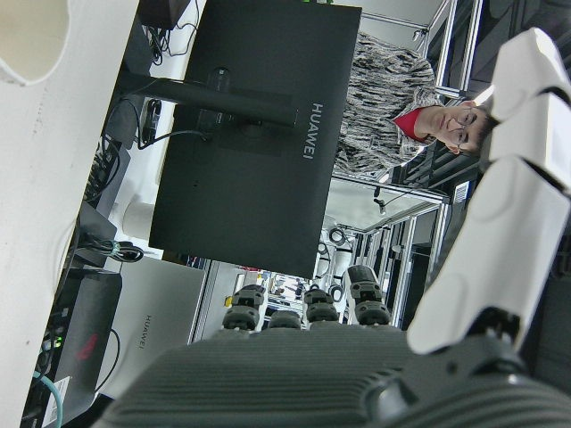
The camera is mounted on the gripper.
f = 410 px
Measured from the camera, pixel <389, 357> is 11.4cm away.
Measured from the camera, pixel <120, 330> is 89.4cm away.
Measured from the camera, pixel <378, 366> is 11.1cm away.
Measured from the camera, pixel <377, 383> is 10.2cm away.
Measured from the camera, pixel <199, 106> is 70.7cm away.
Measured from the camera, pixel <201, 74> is 80.6cm away.
